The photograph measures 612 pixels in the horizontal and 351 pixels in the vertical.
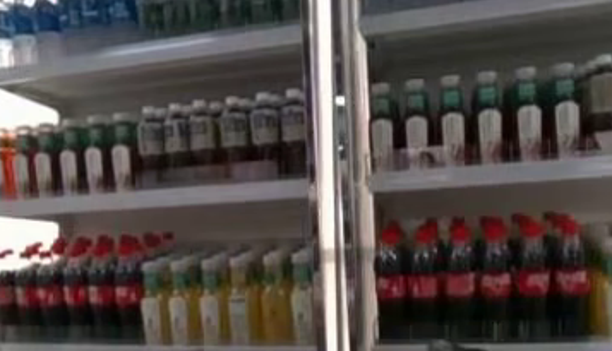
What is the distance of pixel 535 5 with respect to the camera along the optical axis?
3.820 ft

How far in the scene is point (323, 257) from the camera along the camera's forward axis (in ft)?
3.456

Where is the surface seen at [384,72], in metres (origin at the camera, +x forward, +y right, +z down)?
(1.471, 0.199, -0.255)

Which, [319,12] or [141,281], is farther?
[141,281]

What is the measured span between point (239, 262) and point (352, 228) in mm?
278

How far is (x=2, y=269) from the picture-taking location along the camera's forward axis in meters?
1.404

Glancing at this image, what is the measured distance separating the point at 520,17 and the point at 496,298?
0.575 metres

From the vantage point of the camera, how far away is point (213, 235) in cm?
162.1

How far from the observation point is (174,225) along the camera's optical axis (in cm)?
164.9

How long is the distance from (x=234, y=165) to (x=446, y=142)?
469mm

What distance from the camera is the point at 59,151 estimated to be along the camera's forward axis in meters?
1.423

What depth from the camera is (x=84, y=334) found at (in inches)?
52.30

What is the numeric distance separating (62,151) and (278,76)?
1.883 feet

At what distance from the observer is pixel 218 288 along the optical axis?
4.126 feet

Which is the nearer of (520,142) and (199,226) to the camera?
(520,142)

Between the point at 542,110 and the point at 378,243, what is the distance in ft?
1.386

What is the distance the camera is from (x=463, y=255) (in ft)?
3.689

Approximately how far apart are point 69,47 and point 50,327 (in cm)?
70.1

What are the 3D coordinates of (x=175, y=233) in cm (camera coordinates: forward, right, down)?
(164.7, -37.9, 17.2)

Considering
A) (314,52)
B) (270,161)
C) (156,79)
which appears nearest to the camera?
(314,52)

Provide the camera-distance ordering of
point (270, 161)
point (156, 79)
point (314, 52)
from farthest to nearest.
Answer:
1. point (156, 79)
2. point (270, 161)
3. point (314, 52)

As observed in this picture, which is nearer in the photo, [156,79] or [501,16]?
[501,16]

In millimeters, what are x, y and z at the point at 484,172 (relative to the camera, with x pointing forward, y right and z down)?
(1129, 352, -5)
